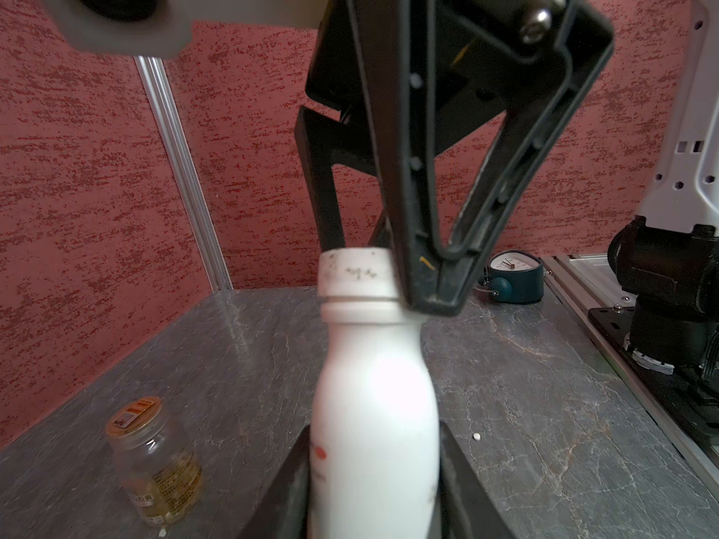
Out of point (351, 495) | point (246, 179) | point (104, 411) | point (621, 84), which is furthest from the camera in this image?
point (246, 179)

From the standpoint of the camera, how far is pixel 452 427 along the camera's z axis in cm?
30.1

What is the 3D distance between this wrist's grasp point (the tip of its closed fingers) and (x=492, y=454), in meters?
0.23

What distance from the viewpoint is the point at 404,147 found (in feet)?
0.22

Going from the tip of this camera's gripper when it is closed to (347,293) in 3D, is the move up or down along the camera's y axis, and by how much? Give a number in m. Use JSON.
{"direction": "up", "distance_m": 0.045}

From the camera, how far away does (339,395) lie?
72 mm

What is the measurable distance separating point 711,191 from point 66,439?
68.4 centimetres

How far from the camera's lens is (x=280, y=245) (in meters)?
0.73

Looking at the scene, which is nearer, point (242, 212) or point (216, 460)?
point (216, 460)

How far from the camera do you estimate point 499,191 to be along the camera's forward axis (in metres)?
0.08

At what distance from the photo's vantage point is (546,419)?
0.29m

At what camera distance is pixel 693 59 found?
22.6 centimetres

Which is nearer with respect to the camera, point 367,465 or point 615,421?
point 367,465

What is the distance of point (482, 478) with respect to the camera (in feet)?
0.83

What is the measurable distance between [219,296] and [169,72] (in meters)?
0.44

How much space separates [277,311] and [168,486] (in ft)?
1.14

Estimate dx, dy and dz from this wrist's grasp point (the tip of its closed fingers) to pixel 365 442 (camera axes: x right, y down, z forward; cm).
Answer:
(-0.2, -1.5, -2.7)

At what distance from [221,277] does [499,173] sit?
795mm

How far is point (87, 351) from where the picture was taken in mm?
499

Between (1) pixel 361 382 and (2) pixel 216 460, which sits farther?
(2) pixel 216 460

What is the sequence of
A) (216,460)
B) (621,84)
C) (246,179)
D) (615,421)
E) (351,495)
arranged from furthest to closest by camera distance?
(246,179)
(621,84)
(216,460)
(615,421)
(351,495)

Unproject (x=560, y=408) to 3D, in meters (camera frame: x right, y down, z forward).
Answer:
(0.205, 0.131, 0.299)

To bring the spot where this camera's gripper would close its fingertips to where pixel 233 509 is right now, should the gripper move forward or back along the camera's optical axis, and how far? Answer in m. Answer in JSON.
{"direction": "forward", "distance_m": 0.174}

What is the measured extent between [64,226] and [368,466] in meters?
0.61

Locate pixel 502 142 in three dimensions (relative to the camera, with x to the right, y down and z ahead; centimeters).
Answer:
(3.9, -3.3, 8.1)

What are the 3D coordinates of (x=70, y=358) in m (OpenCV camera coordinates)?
(-0.430, 0.124, 0.475)

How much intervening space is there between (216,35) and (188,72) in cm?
9.3
